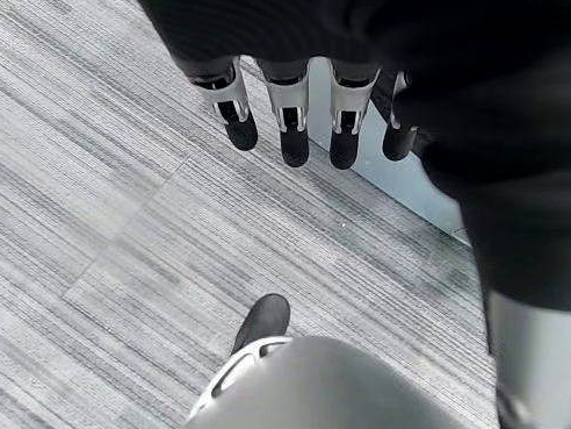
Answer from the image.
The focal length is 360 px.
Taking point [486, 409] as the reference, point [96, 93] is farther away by 3.8 inches.
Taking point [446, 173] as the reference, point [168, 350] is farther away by 19.7 inches.
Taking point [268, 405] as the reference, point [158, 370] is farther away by 14.5 inches.
